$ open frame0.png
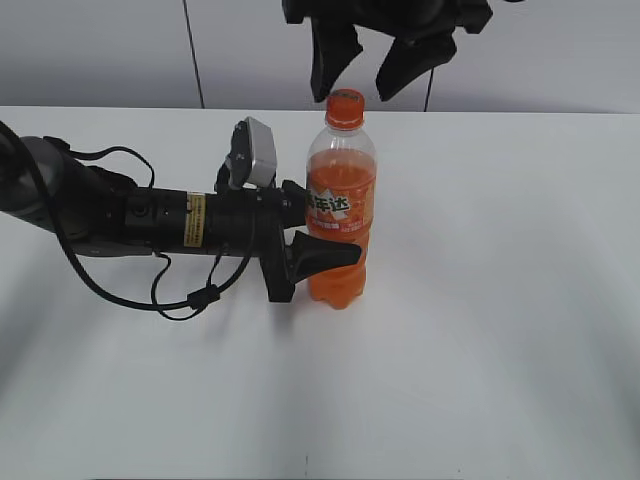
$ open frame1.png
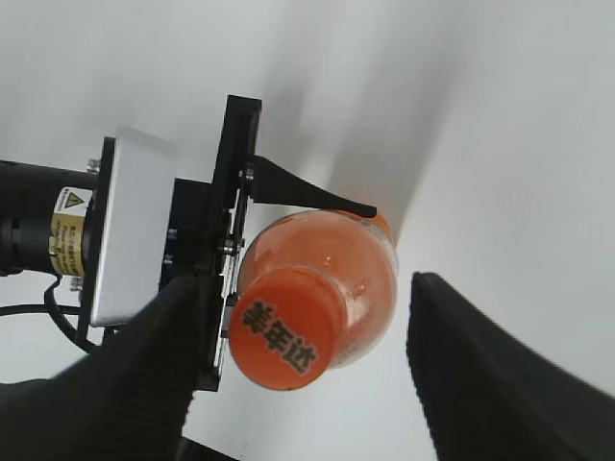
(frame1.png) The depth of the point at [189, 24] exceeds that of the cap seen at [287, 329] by 24.6cm.
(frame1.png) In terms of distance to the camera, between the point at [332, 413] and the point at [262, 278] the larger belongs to the point at [332, 413].
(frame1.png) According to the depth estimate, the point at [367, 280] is 15.9cm from the camera.
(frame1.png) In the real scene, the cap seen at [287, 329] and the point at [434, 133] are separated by 24.8cm, point to point.
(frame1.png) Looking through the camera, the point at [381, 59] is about 33.5cm away.
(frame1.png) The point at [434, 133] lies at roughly 33.1cm from the camera.
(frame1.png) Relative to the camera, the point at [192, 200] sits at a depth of 23.2cm.
